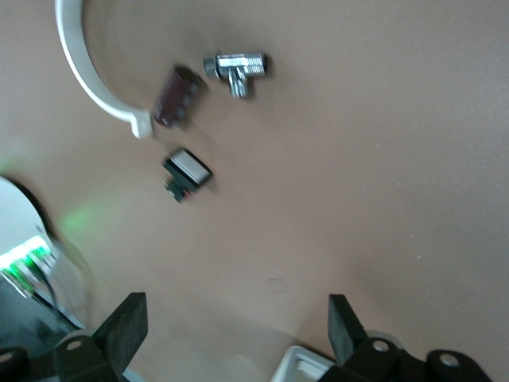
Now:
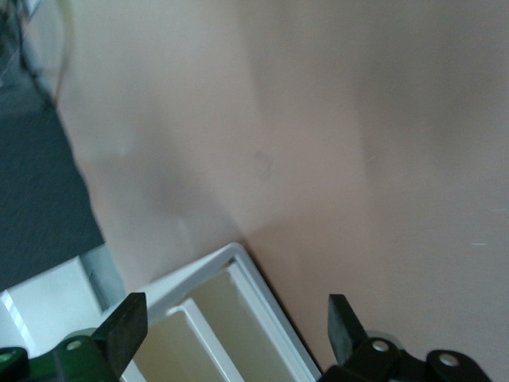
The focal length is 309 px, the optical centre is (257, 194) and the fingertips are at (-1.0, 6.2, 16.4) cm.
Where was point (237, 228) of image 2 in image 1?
[286, 335]
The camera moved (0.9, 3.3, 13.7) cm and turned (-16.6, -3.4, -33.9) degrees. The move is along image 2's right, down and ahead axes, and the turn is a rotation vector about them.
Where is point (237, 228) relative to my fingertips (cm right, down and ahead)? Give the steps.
Same point in image 1: (286, 335)
Lens distortion: small, but the shift is too small to rely on once the turn is undone
Depth by eye ≈ 35.2 cm
Right of the camera = (x − centre x) × depth ÷ focal length = (237 − 257) × 35.2 ÷ 309 = -2.3 cm
Down from the camera = (y − centre y) × depth ÷ focal length = (228 − 194) × 35.2 ÷ 309 = 3.9 cm
Offset = (right, down, depth) − fingertips = (-2.3, 3.9, 35.2) − (-1.0, 6.2, 16.4) = (-1.3, -2.3, 18.8) cm
Is that point where the fingertips would close? no
